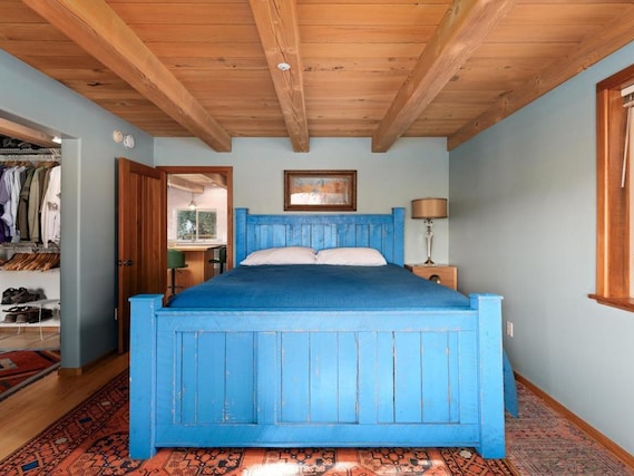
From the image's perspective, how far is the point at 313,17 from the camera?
172cm

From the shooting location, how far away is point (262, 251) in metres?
3.63

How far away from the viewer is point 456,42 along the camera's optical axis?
1629 mm

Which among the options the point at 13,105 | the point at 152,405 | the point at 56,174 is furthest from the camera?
the point at 56,174

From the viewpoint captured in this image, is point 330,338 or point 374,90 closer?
point 330,338

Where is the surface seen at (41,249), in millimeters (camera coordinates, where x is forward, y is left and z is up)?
(3770, 2973, -121)

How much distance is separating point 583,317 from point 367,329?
1.34 meters

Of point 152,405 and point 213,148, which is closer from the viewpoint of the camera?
point 152,405

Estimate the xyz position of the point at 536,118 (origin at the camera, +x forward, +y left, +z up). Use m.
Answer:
(2.43, -1.54, 0.84)

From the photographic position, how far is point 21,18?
1.76 meters

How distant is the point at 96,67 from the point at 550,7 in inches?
104

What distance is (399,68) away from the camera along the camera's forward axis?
227 cm

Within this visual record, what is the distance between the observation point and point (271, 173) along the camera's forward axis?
157 inches

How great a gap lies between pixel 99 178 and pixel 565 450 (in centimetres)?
378

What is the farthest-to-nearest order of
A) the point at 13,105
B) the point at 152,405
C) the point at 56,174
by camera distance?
the point at 56,174
the point at 13,105
the point at 152,405

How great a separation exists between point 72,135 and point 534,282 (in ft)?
11.9

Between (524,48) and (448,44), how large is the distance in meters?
0.72

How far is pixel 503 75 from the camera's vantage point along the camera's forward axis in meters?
2.39

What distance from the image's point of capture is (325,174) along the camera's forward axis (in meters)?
3.96

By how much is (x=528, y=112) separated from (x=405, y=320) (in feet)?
6.25

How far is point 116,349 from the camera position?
10.8ft

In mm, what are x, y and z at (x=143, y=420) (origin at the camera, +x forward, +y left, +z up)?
(1688, 842, -886)

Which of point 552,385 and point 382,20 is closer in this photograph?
point 382,20
